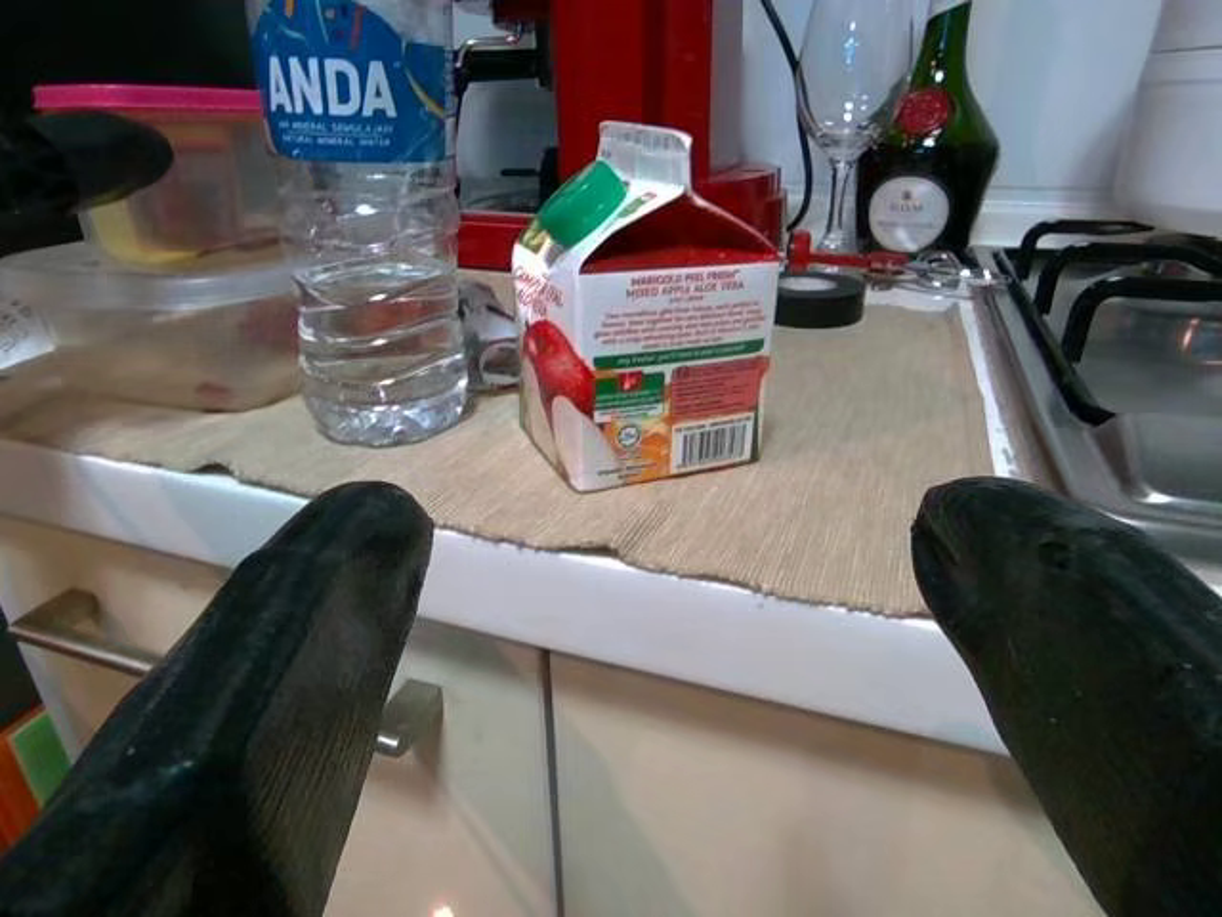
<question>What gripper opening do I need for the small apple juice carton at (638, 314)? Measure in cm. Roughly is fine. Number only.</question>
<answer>8</answer>
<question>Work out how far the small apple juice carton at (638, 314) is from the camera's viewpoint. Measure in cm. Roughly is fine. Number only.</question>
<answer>23</answer>
